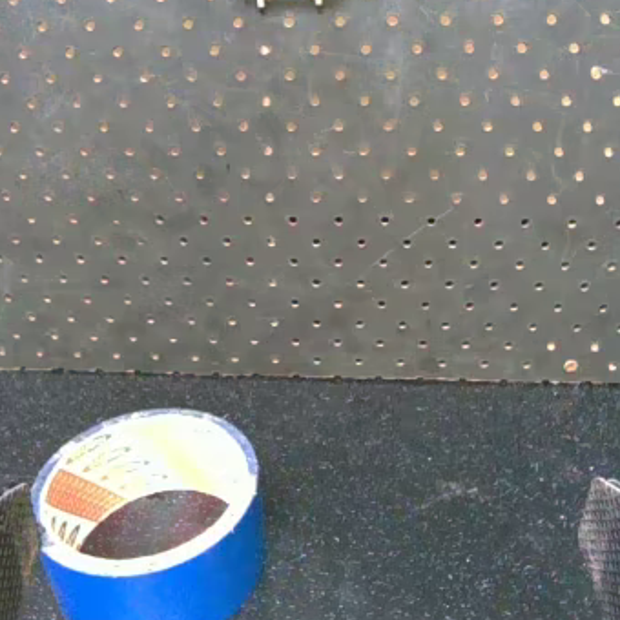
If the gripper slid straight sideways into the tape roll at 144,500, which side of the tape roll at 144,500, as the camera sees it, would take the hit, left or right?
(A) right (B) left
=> (A)
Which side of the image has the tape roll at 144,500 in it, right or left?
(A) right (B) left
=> (B)
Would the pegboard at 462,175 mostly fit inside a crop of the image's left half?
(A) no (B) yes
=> (A)
